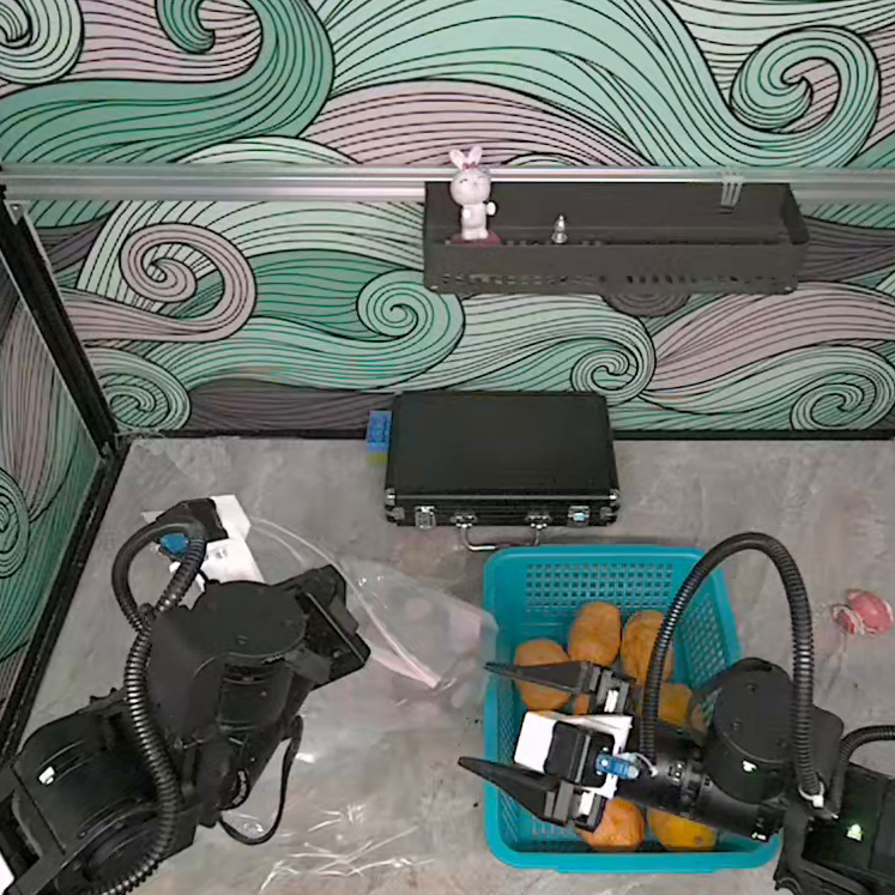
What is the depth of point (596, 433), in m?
1.178
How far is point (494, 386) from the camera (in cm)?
122.2
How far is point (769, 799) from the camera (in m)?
0.507
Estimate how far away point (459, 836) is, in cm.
87.2
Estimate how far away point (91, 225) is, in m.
1.029
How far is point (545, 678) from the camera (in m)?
0.577
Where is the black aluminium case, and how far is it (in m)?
(439, 442), 1.166 m
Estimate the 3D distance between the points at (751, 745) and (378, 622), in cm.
26.6
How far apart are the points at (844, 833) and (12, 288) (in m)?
1.049
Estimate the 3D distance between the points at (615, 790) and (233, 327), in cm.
83.0
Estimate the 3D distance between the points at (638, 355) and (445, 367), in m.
0.264
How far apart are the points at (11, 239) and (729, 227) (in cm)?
81.8
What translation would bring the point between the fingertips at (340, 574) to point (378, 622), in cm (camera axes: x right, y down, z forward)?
3.1, 3.2, -2.8
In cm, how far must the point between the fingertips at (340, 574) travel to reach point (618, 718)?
22.7
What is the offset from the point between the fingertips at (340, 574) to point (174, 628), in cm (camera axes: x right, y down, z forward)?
-4.4, 0.9, -22.3
